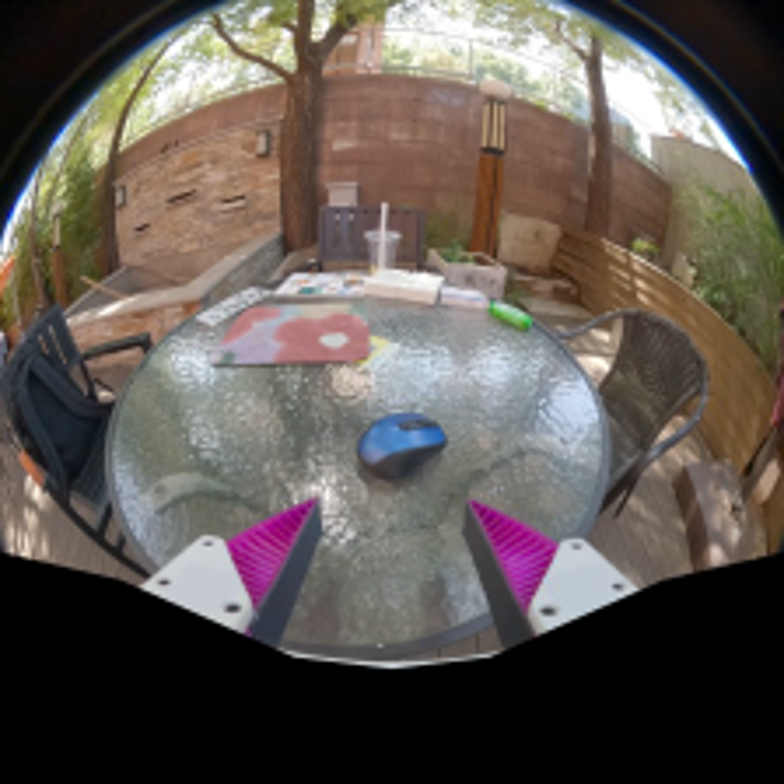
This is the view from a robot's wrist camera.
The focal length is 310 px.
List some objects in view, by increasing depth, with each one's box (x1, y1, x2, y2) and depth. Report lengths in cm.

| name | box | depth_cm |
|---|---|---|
| blue computer mouse | [357, 413, 448, 480] | 27.9 |
| red floral mouse pad | [210, 304, 371, 364] | 48.6 |
| green bottle | [490, 301, 532, 329] | 56.9 |
| white paper box | [364, 270, 444, 304] | 60.6 |
| clear plastic cup | [364, 231, 402, 273] | 67.0 |
| wooden bench | [318, 206, 424, 273] | 121.9 |
| planter box | [427, 248, 508, 301] | 175.3 |

